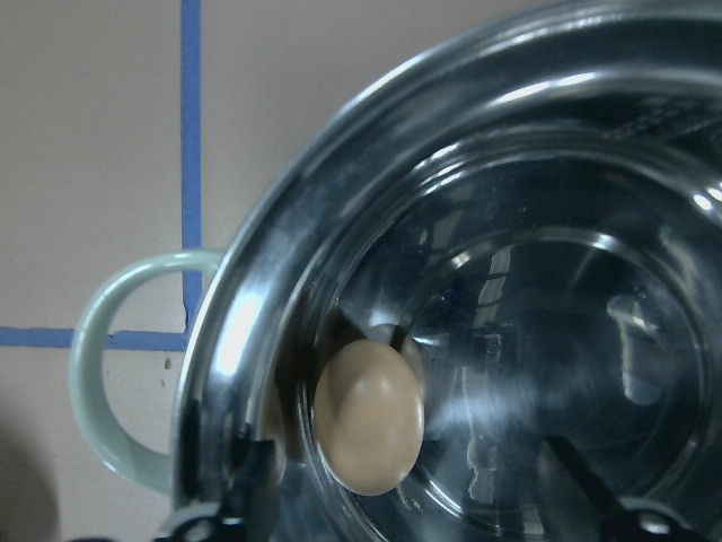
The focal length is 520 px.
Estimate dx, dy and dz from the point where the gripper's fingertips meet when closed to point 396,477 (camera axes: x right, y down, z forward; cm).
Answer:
(0.0, 1.8, 3.4)

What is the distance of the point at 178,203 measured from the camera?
26.4 centimetres

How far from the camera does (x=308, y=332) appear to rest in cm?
18.2

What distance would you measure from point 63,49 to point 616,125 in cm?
25.8

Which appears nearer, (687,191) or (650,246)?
(687,191)

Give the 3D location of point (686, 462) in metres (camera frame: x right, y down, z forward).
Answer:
(0.137, 0.080, 0.221)

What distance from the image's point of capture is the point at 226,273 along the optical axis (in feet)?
0.415

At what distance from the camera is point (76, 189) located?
26.7 cm

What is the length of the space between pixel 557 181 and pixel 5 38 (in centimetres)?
27.6

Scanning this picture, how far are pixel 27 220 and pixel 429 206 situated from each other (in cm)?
21.0

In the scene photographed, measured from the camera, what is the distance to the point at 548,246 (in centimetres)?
22.1

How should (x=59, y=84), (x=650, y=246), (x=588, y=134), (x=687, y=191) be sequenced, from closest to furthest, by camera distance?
(x=588, y=134), (x=687, y=191), (x=650, y=246), (x=59, y=84)

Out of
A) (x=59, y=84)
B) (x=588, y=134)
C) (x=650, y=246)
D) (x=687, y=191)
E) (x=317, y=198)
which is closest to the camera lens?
(x=317, y=198)

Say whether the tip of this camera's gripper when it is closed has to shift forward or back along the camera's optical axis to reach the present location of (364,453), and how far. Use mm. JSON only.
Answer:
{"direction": "forward", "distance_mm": 27}

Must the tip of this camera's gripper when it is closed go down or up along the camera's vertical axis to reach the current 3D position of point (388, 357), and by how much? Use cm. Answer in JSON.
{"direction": "up", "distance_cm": 2.6}

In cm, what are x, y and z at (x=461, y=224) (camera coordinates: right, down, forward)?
(4.0, -2.0, 21.5)

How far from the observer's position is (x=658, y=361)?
22.4cm

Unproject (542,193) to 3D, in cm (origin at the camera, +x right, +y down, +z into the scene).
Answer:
(7.1, -3.2, 20.8)

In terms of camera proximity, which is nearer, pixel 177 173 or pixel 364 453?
pixel 364 453

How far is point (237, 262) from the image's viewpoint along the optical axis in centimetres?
12.7

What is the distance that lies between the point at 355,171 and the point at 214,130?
15.4cm

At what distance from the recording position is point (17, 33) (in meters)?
0.261

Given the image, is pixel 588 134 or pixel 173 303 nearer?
pixel 588 134

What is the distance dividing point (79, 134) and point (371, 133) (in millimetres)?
203

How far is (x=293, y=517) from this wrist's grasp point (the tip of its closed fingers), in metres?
0.045

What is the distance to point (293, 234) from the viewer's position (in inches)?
5.17

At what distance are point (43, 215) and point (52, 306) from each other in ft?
0.156
